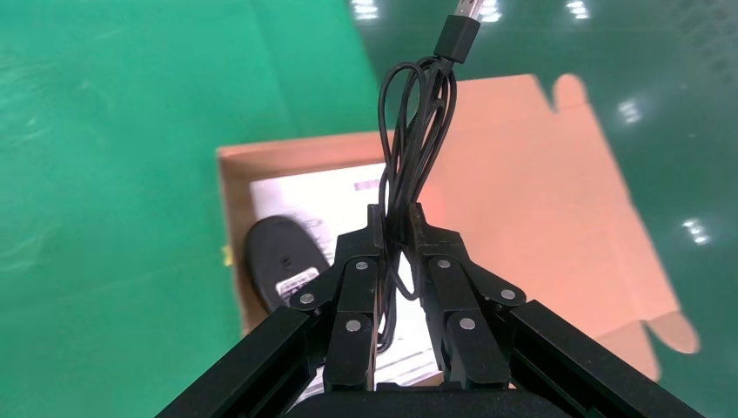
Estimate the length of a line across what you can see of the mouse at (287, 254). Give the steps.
Actual size ≈ 5.9 cm
Edge pixels: (250, 275), (314, 240)
Size in pixels = √((314 − 250)² + (275 − 240)²) = 73 px
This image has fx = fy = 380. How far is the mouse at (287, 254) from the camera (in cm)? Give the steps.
Depth = focal length × actual size / size in pixels = 380 × 5.9 / 73 = 30.7 cm
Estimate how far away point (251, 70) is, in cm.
38.2
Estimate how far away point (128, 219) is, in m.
0.30
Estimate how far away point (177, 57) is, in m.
0.36
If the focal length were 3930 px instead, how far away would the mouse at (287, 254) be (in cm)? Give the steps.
Depth = focal length × actual size / size in pixels = 3930 × 5.9 / 73 = 317.6 cm
